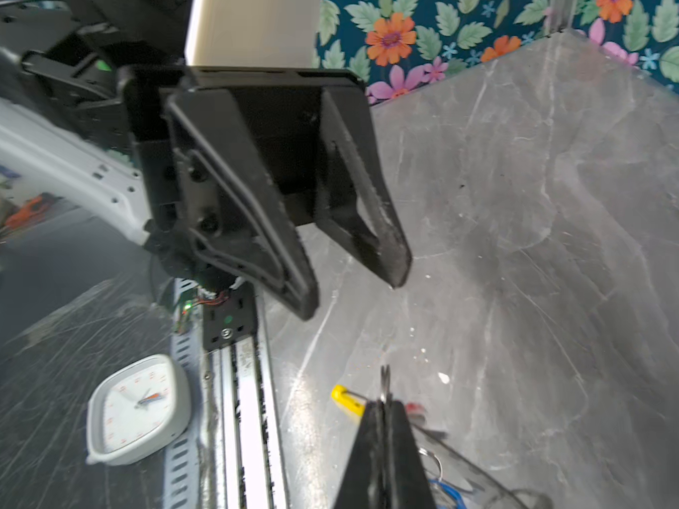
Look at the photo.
The camera sees the spot at (632, 313) at a depth of 34.3 centimetres.
The camera sees the spot at (240, 307) at a depth of 49.1 centimetres.
The camera sees the blue-tagged key @ (451, 497) at a depth of 32.3 centimetres.
The camera sees the spot at (678, 498) at a depth of 27.0 centimetres.
